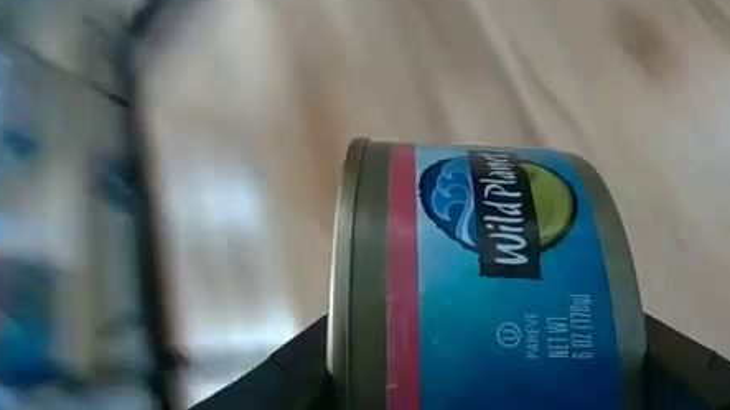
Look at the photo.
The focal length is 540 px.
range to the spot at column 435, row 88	31.8 cm
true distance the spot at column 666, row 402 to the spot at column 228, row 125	45.8 cm
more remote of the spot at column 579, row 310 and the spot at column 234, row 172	the spot at column 234, row 172
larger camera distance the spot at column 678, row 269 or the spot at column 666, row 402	the spot at column 678, row 269
